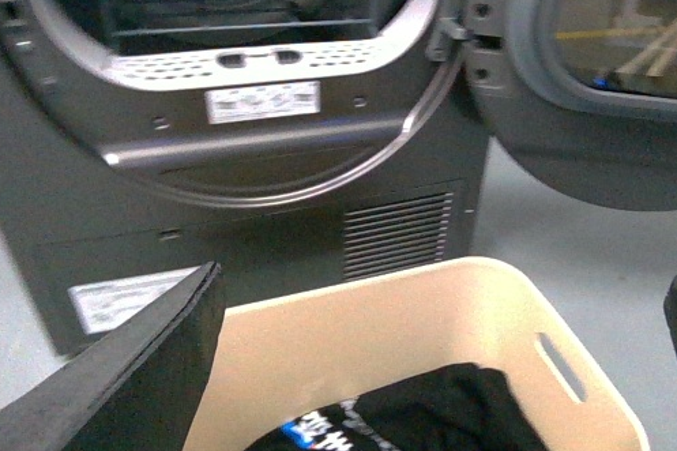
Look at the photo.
Relative to my fingers, the beige hamper at (578, 394) is on my right.
Ignoring sideways offset, the beige hamper at (578, 394) is ahead of the fingertips along the gripper's axis by 23.8 cm.
To line the gripper up with the beige hamper at (578, 394) in its own frame, it must move 32.7 cm down.
